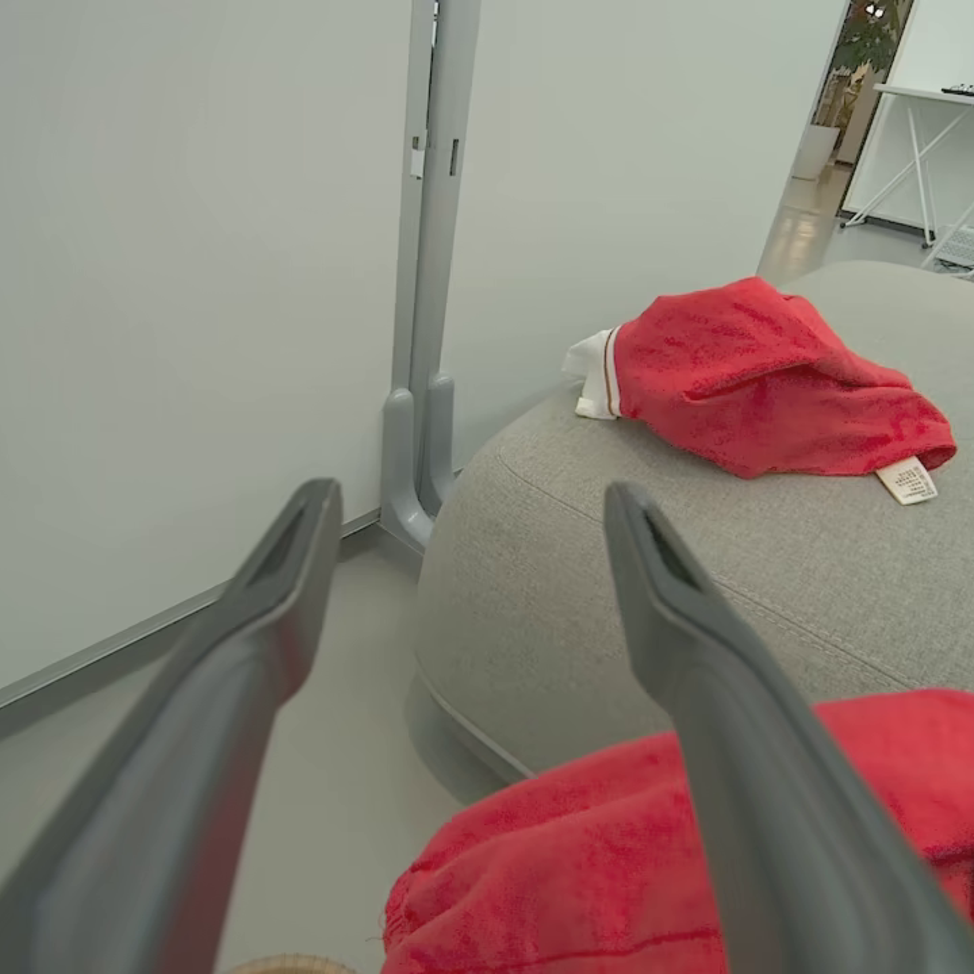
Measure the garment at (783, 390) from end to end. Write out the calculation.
Physical size ~ 23.0 cm
Endpoints: (620, 327), (952, 456)
Apparent size = sqrt((952 - 620)**2 + (456 - 327)**2) = 356 px
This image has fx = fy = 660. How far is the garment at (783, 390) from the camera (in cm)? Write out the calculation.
Depth = focal length * physical size / apparent size = 660 * 23.0 / 356 = 42.6 cm
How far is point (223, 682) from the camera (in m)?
0.071
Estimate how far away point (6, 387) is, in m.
0.454
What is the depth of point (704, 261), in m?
1.200
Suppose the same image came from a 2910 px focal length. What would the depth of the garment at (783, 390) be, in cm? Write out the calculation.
Depth = focal length * physical size / apparent size = 2910 * 23.0 / 356 = 188.0 cm
